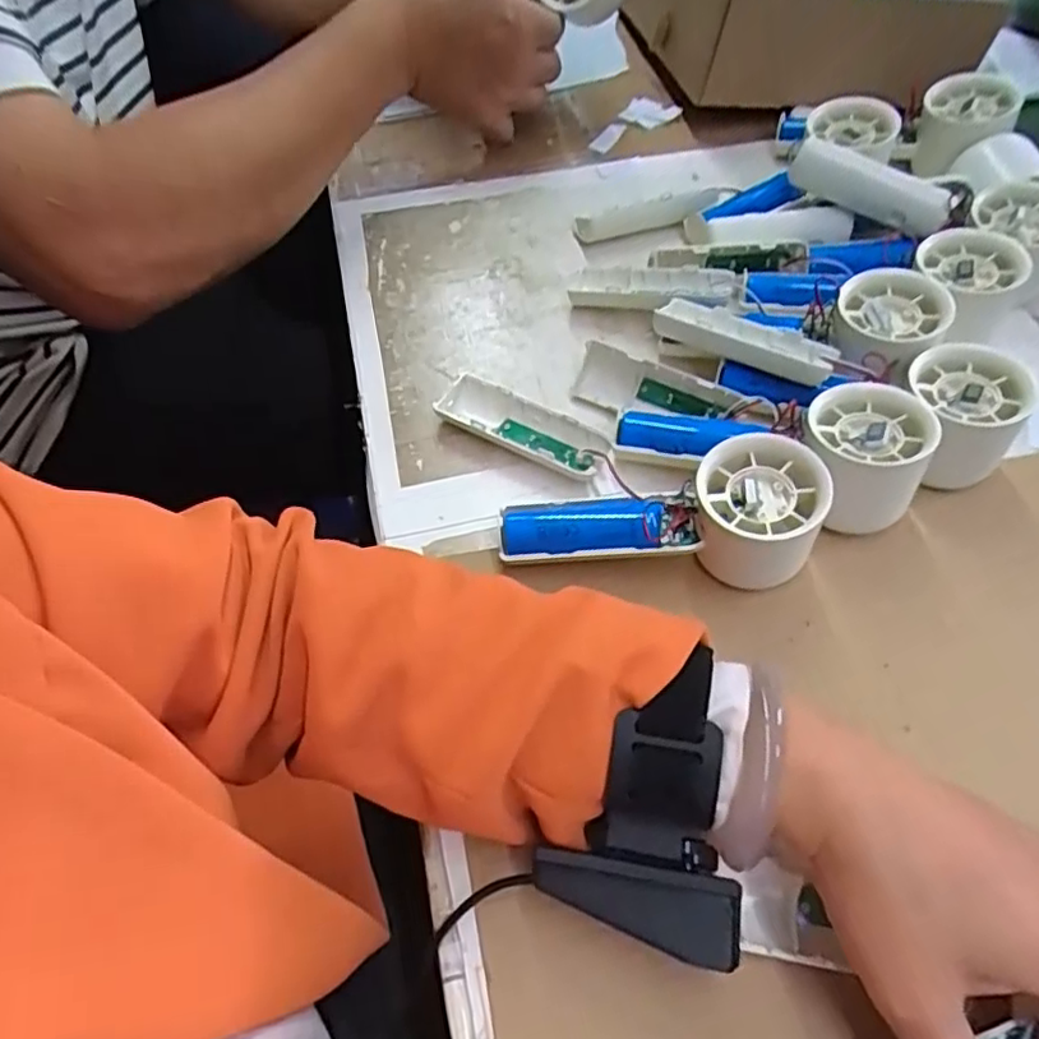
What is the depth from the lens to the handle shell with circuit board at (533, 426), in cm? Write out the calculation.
Edge pixels: (435, 403), (596, 473)
Real size across the line of sight: about 9.6 cm
Apparent size = sqrt((596 - 435)^2 + (473 - 403)^2) = 176 px
Focal length: about 740 px
Distance from the camera = focal length * real size / apparent size = 740 * 9.6 / 176 = 40.4 cm
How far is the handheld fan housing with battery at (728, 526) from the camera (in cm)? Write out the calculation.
Edge pixels: (501, 514), (812, 551)
Real size across the line of sight: about 14.7 cm
Apparent size = sqrt((812 - 501)^2 + (551 - 514)^2) = 313 px
Distance from the camera = focal length * real size / apparent size = 740 * 14.7 / 313 = 34.8 cm
